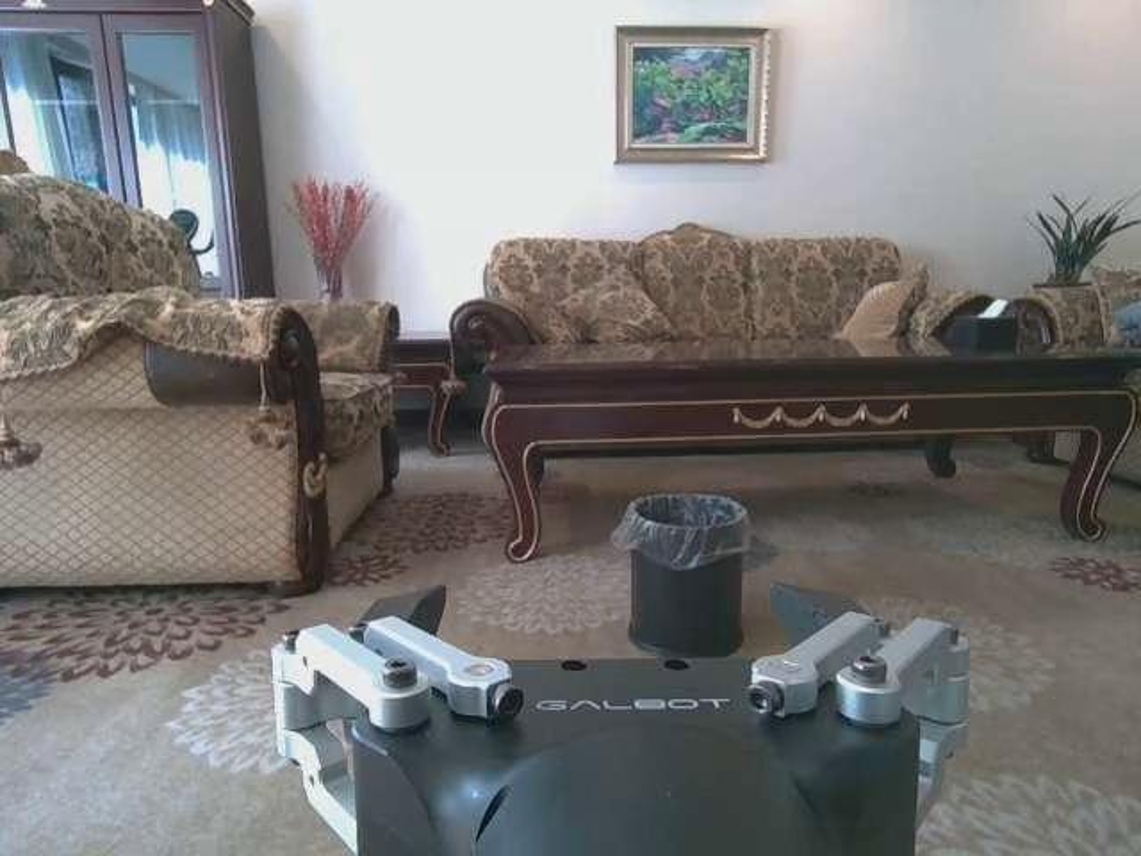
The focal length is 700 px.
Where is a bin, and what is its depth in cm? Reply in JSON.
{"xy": [687, 575], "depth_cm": 123.0}
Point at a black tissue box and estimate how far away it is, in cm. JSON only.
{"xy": [981, 325], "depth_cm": 192.3}
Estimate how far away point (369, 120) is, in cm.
350.3
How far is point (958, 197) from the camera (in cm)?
370.2
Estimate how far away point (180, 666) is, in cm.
130.1
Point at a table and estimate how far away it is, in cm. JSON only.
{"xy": [812, 416], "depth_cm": 177.0}
